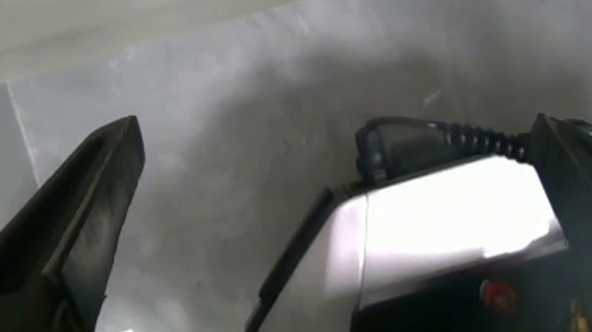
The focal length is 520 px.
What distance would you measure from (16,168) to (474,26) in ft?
1.956

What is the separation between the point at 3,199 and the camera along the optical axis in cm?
59.5

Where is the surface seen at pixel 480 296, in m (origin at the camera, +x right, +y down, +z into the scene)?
(0.160, 0.113, 0.446)

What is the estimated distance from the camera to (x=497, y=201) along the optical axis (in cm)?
43.1

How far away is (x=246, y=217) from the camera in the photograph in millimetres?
674

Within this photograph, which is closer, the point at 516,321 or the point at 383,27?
the point at 516,321

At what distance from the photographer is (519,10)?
0.640m

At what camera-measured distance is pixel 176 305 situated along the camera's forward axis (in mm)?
692

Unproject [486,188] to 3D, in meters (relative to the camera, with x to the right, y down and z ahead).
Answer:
(0.160, 0.019, 0.429)

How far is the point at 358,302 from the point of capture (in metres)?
0.445

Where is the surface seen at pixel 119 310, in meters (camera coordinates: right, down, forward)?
(-0.233, 0.192, 0.692)

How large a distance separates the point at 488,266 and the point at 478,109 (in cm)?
27.6

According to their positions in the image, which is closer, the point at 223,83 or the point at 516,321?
the point at 516,321

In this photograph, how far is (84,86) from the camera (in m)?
0.642

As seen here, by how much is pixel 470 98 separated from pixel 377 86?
0.121 meters

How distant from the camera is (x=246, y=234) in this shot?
678 millimetres

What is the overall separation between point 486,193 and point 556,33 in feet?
1.099

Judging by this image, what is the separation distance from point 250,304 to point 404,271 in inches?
11.97

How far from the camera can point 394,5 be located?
636 millimetres

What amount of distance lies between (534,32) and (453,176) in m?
0.330
